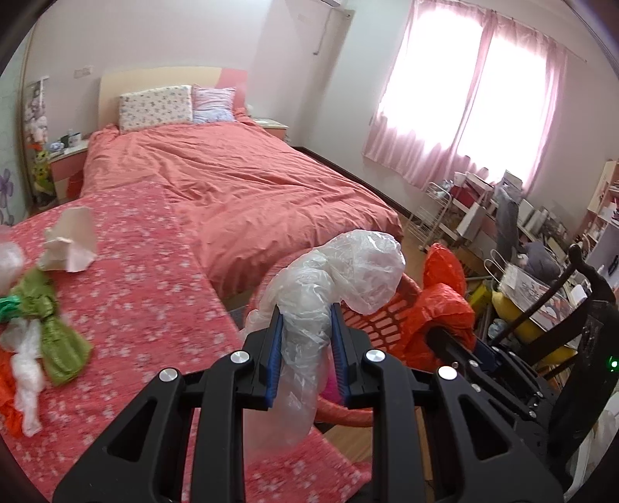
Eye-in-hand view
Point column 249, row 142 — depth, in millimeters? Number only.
1542
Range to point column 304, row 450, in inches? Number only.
6.0
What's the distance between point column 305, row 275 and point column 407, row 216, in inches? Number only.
99.1
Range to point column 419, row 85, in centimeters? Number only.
177.2
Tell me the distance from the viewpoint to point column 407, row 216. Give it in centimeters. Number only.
236.7
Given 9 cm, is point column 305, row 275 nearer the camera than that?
No.
